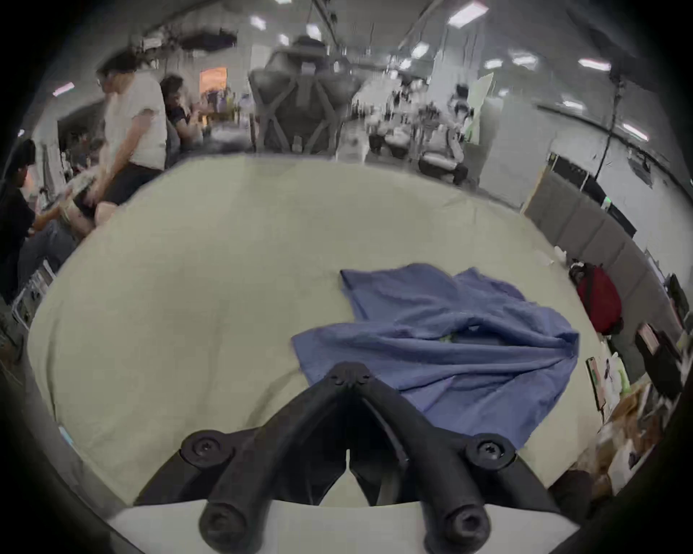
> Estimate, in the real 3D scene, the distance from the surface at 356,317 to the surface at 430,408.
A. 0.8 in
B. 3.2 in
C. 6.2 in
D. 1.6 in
C. 6.2 in
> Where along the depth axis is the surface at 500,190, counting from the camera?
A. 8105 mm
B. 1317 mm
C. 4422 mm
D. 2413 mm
D. 2413 mm
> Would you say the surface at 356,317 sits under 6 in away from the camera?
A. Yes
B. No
B. No
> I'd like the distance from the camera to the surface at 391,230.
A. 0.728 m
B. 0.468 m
B. 0.468 m
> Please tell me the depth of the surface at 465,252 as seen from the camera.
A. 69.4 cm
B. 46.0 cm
B. 46.0 cm
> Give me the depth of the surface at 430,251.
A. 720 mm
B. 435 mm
B. 435 mm
